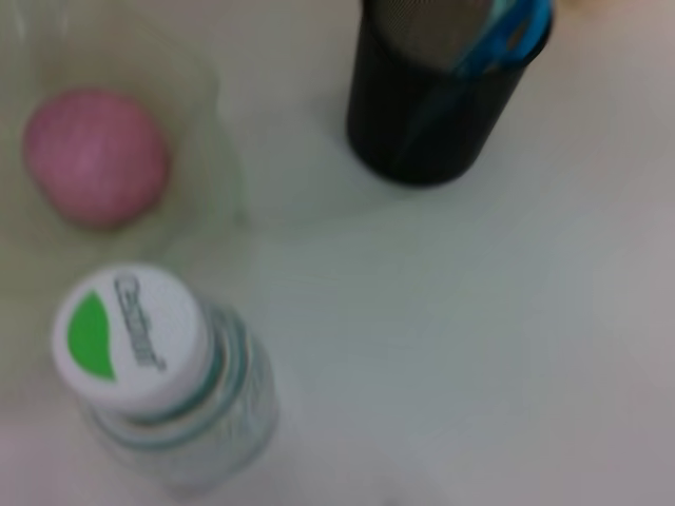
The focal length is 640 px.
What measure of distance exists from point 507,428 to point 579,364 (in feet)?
0.16

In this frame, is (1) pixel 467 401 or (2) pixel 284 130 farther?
(2) pixel 284 130

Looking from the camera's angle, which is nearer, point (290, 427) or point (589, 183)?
point (290, 427)

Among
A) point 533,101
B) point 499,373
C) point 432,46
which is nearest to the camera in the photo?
point 432,46

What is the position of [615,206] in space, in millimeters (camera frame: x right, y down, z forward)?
(152, -26, 347)

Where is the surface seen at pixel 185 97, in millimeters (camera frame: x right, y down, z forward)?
(-79, -86, 350)

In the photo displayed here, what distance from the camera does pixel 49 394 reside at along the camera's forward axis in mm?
299

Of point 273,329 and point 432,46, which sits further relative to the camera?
point 273,329

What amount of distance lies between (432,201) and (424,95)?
7.2 cm

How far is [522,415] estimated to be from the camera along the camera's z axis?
306 millimetres

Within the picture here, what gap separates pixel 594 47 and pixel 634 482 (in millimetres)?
243

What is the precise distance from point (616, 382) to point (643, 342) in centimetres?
2.6

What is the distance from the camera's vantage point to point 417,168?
33.4 centimetres

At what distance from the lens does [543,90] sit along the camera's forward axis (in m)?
0.37

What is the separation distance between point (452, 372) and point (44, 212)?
0.712ft

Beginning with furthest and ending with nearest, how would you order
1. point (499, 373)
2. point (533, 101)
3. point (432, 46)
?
1. point (533, 101)
2. point (499, 373)
3. point (432, 46)

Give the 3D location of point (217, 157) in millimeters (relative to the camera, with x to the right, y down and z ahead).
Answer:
(-60, -52, 343)

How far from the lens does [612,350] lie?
1.047 ft

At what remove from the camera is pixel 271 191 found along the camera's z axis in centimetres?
34.0

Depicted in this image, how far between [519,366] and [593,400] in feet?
0.12

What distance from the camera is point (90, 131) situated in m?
0.29

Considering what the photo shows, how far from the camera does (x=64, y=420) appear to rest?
11.64 inches

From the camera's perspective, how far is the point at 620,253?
0.34 m
